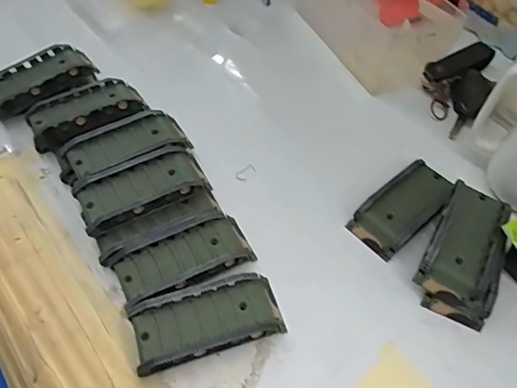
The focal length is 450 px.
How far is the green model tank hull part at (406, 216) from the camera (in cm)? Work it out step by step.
Opposite edges: (364, 243), (437, 172)
Real size ≈ 8.2 cm
Size in pixels = √((437 − 364)² + (243 − 172)²) = 102 px
Distance from the camera = focal length × real size / size in pixels = 450 × 8.2 / 102 = 36.2 cm
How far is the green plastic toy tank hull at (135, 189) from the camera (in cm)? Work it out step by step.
Opposite edges: (82, 217), (200, 167)
Real size ≈ 10.0 cm
Size in pixels = √((200 − 82)² + (217 − 167)²) = 128 px
Distance from the camera = focal length × real size / size in pixels = 450 × 10.0 / 128 = 35.2 cm
